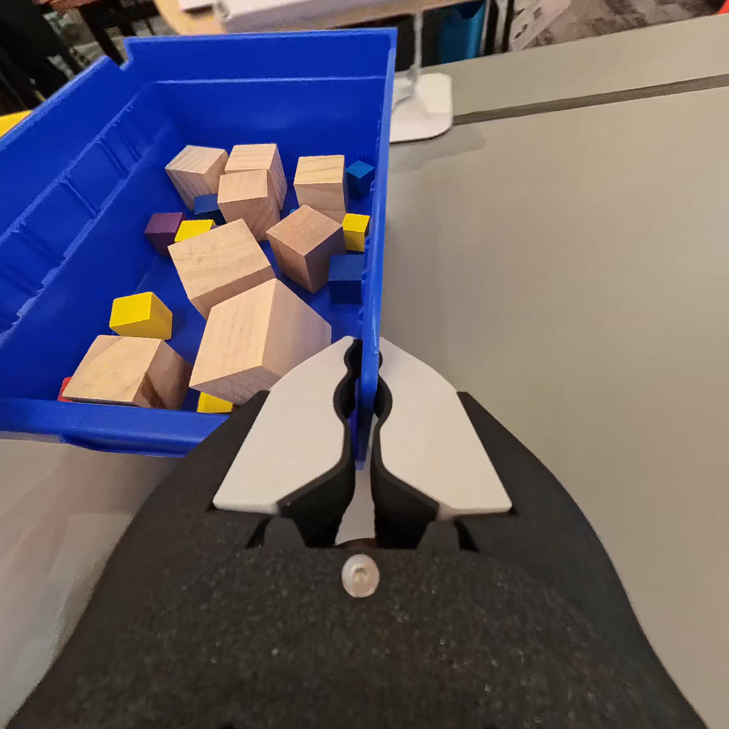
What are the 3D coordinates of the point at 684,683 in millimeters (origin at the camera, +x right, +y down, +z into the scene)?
(132, 131, 126)

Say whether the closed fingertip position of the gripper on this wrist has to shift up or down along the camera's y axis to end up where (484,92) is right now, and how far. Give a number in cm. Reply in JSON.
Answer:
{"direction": "up", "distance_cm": 33.5}

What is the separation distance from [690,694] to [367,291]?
21.0cm

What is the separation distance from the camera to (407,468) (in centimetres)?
7.1

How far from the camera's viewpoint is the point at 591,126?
31.8 centimetres

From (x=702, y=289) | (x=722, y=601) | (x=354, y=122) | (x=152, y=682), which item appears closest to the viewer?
(x=152, y=682)

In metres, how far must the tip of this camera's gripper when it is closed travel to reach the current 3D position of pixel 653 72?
0.504

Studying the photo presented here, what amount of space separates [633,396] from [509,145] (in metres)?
0.291

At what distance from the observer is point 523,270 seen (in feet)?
0.796

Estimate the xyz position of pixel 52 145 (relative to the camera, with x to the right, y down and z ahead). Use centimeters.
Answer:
(-18.9, -13.2, 18.5)

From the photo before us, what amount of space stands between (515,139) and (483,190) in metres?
0.091

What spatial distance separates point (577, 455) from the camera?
0.173 metres

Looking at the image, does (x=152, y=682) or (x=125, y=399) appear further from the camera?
(x=125, y=399)

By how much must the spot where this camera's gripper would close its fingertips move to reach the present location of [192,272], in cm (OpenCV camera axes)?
(-10.2, -4.5, 4.0)

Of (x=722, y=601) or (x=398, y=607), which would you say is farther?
(x=722, y=601)

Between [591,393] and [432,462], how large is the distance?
0.169 metres

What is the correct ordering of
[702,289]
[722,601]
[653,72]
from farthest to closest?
[653,72]
[702,289]
[722,601]

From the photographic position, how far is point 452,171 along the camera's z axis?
321 millimetres

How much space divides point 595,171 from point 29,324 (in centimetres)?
44.8

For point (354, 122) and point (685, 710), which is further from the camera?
point (354, 122)

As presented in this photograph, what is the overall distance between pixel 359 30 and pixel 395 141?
0.148 meters

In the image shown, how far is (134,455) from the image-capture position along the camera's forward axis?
0.219 meters

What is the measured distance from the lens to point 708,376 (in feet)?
0.596

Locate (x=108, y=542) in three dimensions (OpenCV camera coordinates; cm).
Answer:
(-16.2, 11.2, 19.3)

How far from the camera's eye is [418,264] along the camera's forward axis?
264 mm

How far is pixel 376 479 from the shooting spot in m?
0.074

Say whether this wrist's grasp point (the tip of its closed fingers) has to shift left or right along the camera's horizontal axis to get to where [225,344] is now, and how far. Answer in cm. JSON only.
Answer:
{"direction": "left", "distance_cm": 6.8}
